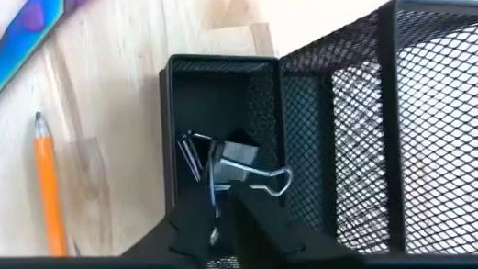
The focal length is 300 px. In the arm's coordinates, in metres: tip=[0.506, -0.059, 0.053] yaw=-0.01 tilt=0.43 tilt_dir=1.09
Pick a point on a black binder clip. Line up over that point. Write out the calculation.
Black binder clip: at (233, 156)
Spot straight below the gripper: (195, 181)
Offset right in the image ≈ 0.017 m
Offset up in the image ≈ 0.014 m
Image right, in the arm's axes = (cos(yaw), sin(yaw)) = (cos(-0.01), sin(-0.01)) = (1.000, -0.010)
Image up, in the arm's axes = (-sin(yaw), cos(yaw)) = (0.010, 1.000)
Move = offset right * image right + offset up * image up = 0.017 * (1.000, -0.010) + 0.014 * (0.010, 1.000) = (0.017, 0.014) m
Target = tip + move = (0.506, -0.059) + (0.017, 0.014) = (0.523, -0.045) m
Length of the move = sqrt(0.017^2 + 0.014^2) = 0.022 m
Lined up before moving (within 0.02 m)? 0.022 >= 0.02, so no
